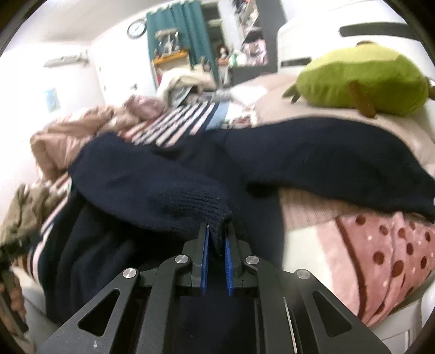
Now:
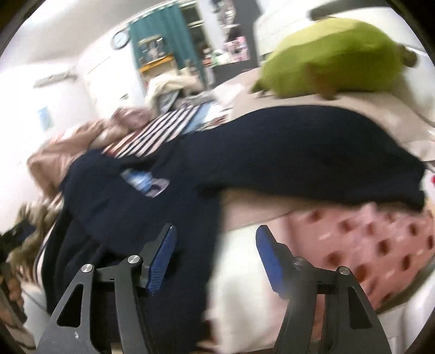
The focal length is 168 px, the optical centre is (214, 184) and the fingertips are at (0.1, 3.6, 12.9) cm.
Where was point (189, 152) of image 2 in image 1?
[226, 147]
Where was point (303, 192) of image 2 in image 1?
[352, 198]
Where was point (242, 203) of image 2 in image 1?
[296, 204]
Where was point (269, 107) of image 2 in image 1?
[320, 116]
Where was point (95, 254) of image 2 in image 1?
[119, 250]
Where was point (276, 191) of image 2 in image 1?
[332, 194]
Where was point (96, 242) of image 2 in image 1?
[119, 235]
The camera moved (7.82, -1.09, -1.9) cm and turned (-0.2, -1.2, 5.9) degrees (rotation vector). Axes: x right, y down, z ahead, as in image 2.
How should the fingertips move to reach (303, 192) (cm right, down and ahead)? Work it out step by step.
Same point in image 1: (352, 198)
Lens distortion: too large to triangulate
Estimated depth ~ 17.6 cm
Right of the camera ~ 10.3 cm
Down from the camera ~ 0.9 cm
From the fingertips = (right, down, depth) - fingertips = (10.3, 0.9, 17.6) - (0.1, 3.6, 12.9) = (10.2, -2.7, 4.7) cm
Is that point where the fingertips would close? no
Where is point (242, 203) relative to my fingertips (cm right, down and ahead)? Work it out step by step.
Same point in image 1: (296, 204)
Lens distortion: too large to triangulate
Estimated depth ~ 21.5 cm
Right of the camera = (x - centre x) * depth / focal length = (242 - 214) * 21.5 / 168 = 3.6 cm
Down from the camera = (y - centre y) * depth / focal length = (203 - 184) * 21.5 / 168 = 2.4 cm
From the fingertips = (right, down, depth) - fingertips = (3.6, 2.4, 21.5) - (0.1, 3.6, 12.9) = (3.5, -1.2, 8.6) cm
Is that point where the fingertips would close? no
